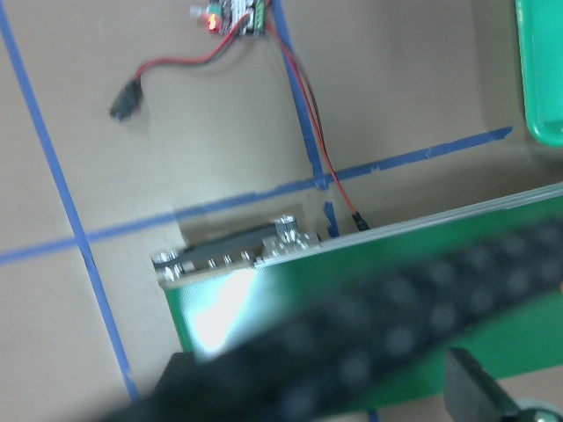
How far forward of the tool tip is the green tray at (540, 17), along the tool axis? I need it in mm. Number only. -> 227
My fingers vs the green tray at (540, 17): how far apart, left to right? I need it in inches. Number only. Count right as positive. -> +8.6
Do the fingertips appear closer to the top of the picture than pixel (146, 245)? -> no
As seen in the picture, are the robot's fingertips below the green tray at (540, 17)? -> yes
